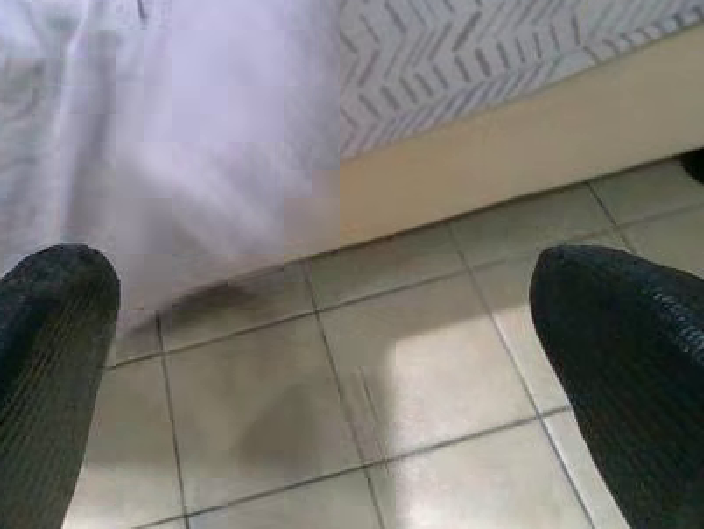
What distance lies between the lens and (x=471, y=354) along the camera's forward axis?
79.3 centimetres

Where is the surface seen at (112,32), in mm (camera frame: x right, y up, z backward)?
(-166, 161, -471)

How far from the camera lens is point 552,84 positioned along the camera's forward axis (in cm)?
64.1

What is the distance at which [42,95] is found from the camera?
448mm

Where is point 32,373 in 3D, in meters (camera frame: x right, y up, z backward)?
(-0.031, -0.011, -0.067)

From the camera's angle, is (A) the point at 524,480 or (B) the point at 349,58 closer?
(B) the point at 349,58

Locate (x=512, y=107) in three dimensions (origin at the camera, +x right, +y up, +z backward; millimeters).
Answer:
(143, 142, -650)

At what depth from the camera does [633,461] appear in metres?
0.082

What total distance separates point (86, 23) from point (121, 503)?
50.5cm

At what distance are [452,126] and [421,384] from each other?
11.29 inches

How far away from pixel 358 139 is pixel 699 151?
50.4 cm

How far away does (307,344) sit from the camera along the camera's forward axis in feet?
2.674

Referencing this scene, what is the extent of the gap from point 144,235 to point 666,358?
0.504 metres

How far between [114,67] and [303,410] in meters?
0.433

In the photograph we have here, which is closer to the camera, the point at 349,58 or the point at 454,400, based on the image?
the point at 349,58

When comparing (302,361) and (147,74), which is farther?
(302,361)

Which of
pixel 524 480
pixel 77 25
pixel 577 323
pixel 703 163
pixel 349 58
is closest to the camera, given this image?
pixel 577 323

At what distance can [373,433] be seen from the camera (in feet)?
2.488

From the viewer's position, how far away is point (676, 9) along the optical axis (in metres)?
0.618

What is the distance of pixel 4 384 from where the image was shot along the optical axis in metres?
0.063

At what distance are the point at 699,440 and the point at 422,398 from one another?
0.714 meters

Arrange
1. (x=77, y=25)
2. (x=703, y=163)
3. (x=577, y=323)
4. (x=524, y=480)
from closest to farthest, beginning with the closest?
1. (x=577, y=323)
2. (x=77, y=25)
3. (x=524, y=480)
4. (x=703, y=163)

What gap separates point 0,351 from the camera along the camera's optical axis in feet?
0.216
